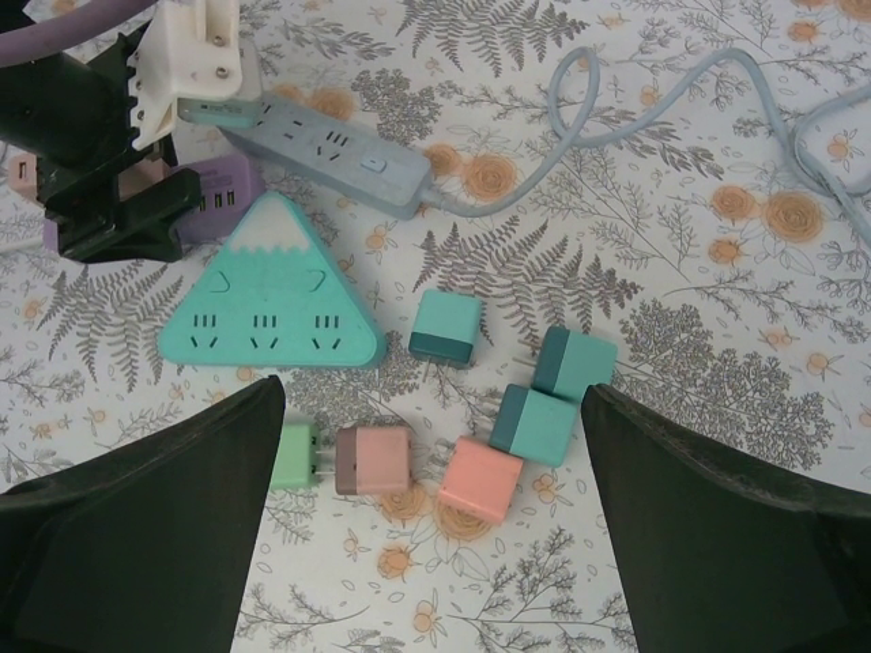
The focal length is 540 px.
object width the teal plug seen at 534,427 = 0.046 m
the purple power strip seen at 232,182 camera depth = 0.389 m
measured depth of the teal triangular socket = 0.352 m
